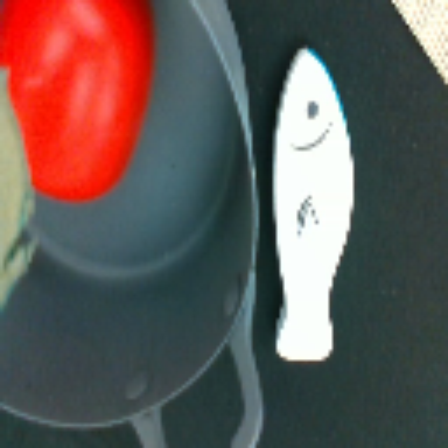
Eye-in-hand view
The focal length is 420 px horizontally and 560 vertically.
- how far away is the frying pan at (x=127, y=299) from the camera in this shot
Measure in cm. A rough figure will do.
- 19 cm.
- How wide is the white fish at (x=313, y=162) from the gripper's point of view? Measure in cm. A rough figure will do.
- 3 cm.
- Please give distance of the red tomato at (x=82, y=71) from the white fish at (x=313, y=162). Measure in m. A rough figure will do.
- 0.09 m.
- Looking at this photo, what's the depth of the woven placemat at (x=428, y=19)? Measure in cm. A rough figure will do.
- 16 cm.
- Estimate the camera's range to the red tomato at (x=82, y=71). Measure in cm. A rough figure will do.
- 15 cm.
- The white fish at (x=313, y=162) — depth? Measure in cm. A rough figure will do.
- 16 cm.
